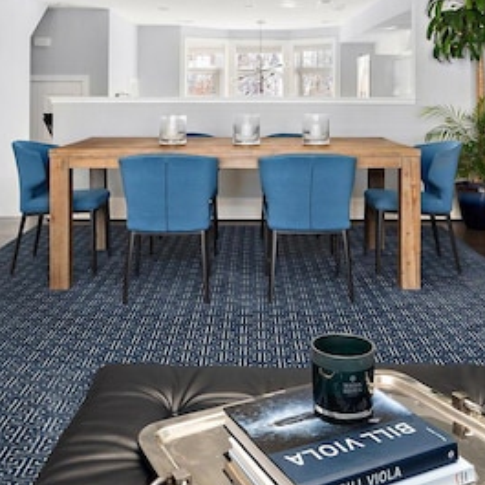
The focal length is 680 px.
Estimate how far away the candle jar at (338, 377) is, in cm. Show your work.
Edges: (342, 332), (342, 421)
Actual size: about 14.5 cm
Size in pixels = 421 - 332 = 89 px
Depth = focal length * actual size / size in pixels = 680 * 14.5 / 89 = 110.8 cm
